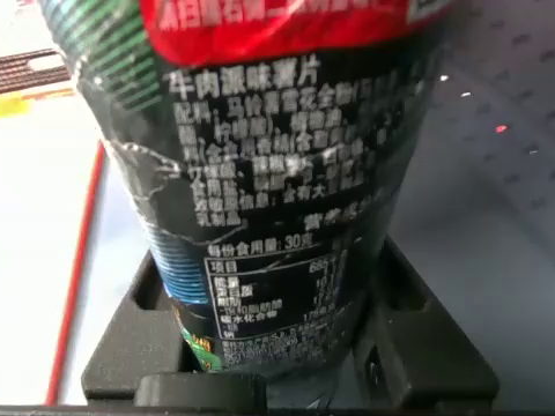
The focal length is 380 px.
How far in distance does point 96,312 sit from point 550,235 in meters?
0.291

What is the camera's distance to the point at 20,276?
212 millimetres

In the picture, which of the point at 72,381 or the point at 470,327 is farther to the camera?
the point at 470,327

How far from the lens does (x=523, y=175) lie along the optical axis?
28.3 cm

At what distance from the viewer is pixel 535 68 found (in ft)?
0.876

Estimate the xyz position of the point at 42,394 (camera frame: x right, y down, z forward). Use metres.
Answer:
(-0.114, 0.091, 0.172)

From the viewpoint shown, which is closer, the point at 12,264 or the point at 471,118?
the point at 12,264

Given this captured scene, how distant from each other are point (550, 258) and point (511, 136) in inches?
3.49

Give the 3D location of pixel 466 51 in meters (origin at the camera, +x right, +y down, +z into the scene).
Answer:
(0.153, -0.128, 0.323)

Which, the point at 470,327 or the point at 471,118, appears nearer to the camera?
the point at 470,327

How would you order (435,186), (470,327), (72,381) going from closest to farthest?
1. (72,381)
2. (470,327)
3. (435,186)

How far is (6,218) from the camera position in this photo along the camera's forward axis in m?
0.238

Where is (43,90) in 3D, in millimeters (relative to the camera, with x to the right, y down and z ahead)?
(-444, -223, 674)

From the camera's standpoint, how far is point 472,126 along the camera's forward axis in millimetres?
326

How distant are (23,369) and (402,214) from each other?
265mm

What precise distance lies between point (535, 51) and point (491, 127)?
5.9cm

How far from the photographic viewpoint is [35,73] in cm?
64.7

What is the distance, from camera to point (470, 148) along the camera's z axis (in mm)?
330

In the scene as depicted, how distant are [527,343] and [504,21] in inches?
8.66

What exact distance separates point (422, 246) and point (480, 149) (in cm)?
10.4

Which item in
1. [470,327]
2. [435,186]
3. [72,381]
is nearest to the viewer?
[72,381]

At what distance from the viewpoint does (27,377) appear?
6.93 inches

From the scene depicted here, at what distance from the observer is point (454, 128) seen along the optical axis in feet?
1.130
